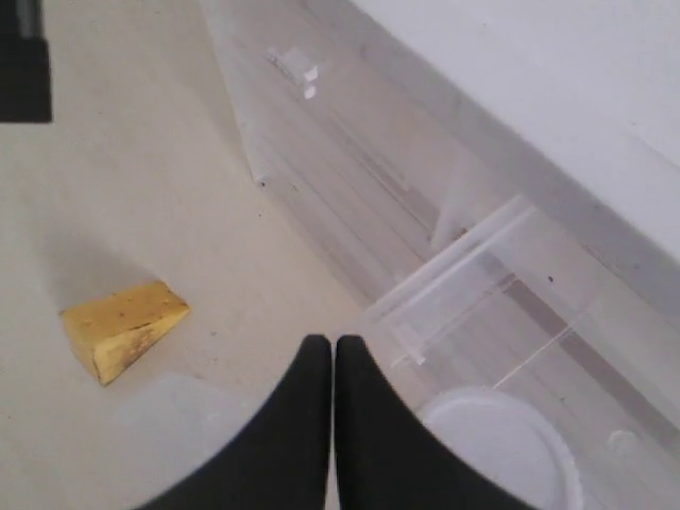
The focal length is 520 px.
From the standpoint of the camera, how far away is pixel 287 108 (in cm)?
26.4

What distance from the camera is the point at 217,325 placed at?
1.146ft

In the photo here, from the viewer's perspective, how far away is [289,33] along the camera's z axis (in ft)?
0.69

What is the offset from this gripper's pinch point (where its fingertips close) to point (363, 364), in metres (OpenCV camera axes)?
(0.005, -0.007, -0.020)

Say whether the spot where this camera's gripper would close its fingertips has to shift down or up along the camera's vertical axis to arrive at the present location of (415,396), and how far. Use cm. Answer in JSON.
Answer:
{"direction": "down", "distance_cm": 6.9}

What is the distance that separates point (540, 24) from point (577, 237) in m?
0.06

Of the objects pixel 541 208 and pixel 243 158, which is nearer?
pixel 541 208

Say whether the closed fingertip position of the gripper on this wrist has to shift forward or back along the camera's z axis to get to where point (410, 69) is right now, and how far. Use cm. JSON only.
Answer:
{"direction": "forward", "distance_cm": 2.4}

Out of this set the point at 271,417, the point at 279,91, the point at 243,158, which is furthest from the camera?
the point at 243,158

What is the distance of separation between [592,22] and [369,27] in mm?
60

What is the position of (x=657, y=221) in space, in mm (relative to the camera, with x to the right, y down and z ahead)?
(67, -2, 111)

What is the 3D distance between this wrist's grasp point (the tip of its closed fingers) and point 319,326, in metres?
0.23

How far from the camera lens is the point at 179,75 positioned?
46.4cm

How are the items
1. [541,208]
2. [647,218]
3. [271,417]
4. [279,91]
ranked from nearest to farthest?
1. [271,417]
2. [647,218]
3. [541,208]
4. [279,91]

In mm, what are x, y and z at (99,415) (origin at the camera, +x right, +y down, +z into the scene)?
(-146, 113, 324)

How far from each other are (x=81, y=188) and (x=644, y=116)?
0.39 metres

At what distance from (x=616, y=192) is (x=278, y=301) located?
26.7 cm

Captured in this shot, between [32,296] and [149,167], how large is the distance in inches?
4.93

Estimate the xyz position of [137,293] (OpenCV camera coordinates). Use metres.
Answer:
(-0.132, 0.041, 0.347)

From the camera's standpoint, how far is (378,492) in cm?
6.2

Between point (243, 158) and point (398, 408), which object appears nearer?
point (398, 408)

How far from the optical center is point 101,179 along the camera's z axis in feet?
1.35

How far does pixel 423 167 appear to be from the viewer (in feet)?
0.60

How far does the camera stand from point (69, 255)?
381 millimetres

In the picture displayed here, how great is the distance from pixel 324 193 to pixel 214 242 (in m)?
0.12

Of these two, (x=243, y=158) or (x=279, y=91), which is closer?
(x=279, y=91)

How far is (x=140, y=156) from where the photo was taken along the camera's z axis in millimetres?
422
